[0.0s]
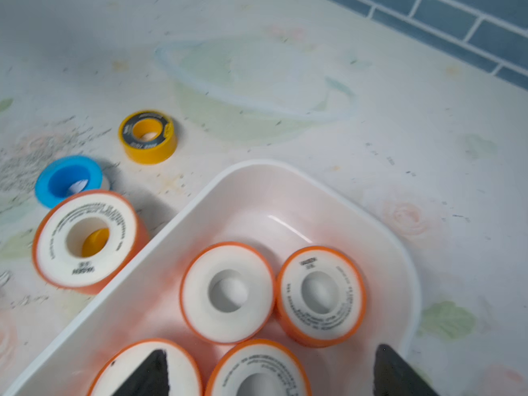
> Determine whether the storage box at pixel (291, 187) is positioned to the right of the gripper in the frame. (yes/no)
Yes
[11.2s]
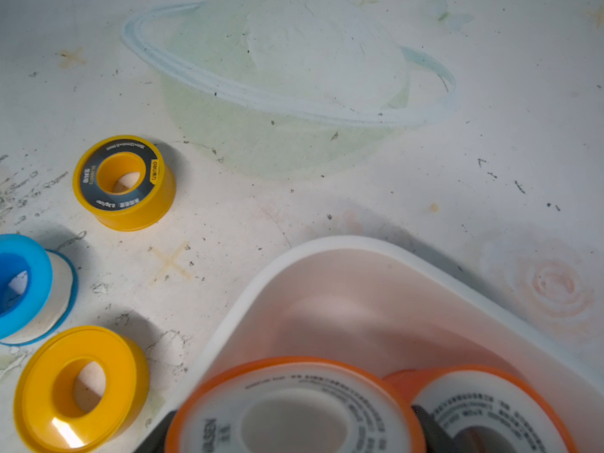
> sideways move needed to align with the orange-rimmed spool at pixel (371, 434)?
1.9 cm right, roughly.
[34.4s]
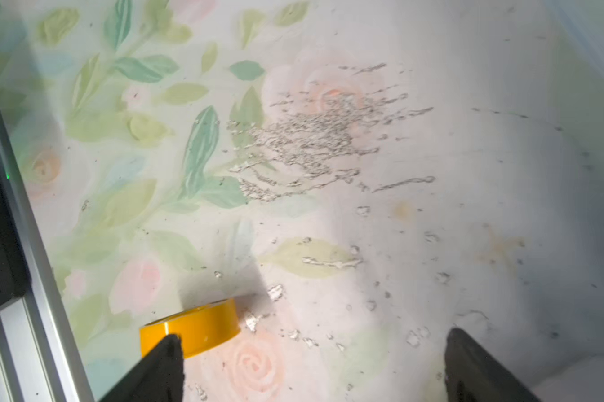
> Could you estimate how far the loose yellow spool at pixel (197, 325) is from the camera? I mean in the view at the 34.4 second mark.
Approximately 16.6 cm.
